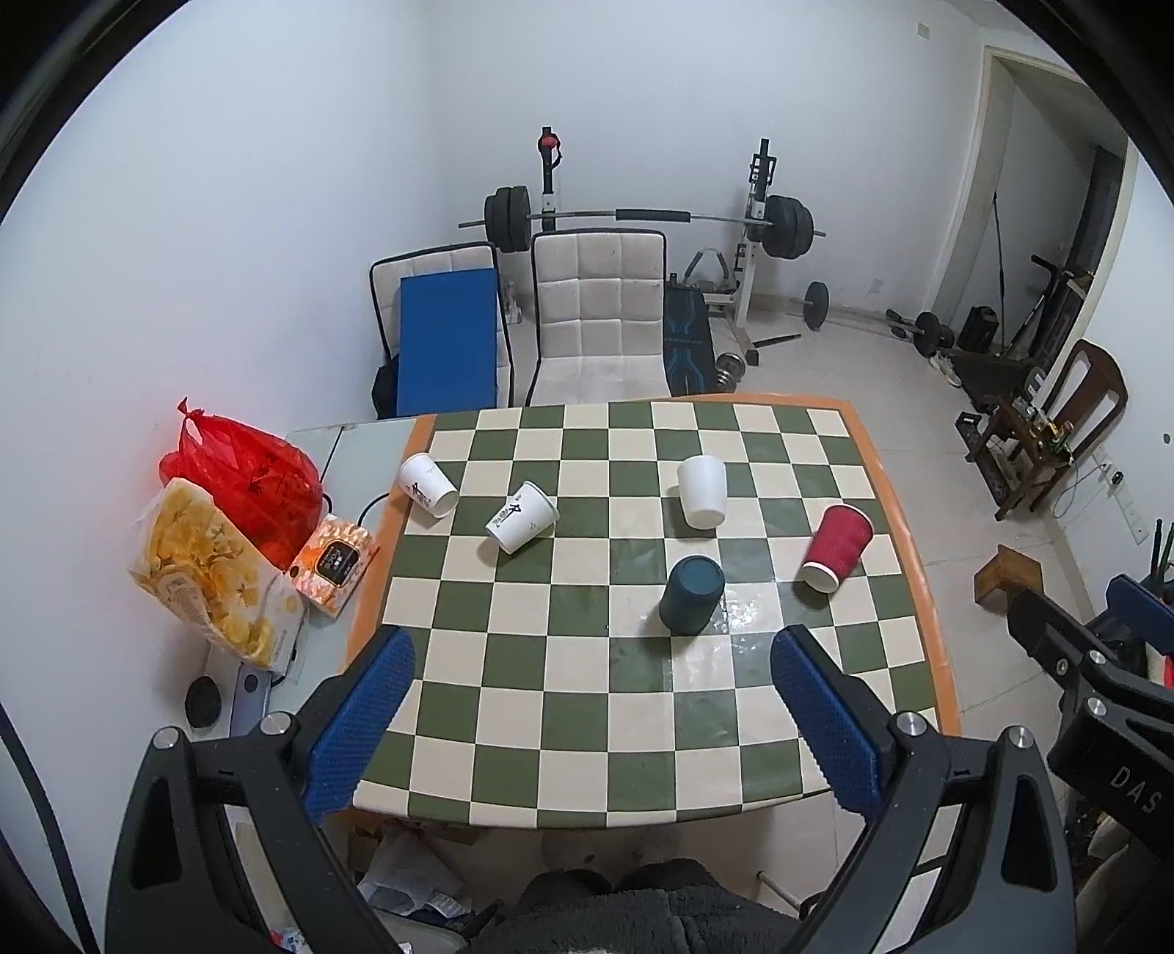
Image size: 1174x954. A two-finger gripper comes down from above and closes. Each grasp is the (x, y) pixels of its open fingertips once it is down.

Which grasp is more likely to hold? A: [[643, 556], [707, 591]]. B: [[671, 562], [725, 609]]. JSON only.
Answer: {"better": "B", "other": "finger_hits_object"}

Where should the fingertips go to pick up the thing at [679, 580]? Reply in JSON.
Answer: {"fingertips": [[660, 578], [727, 603]]}

